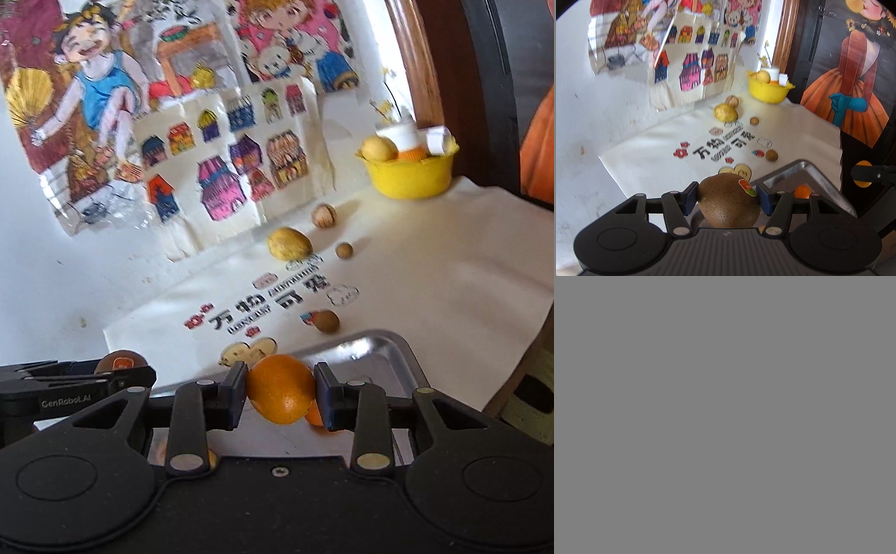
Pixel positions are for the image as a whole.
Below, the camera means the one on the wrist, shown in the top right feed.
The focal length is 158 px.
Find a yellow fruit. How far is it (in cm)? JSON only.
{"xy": [725, 112], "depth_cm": 43.3}
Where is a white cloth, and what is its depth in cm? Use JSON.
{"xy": [800, 131], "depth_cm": 49.5}
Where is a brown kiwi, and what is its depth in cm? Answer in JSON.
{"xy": [729, 202], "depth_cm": 12.0}
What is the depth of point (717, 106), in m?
0.438
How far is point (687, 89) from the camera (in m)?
0.426
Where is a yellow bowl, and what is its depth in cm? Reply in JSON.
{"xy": [769, 92], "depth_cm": 58.1}
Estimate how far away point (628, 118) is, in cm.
31.6
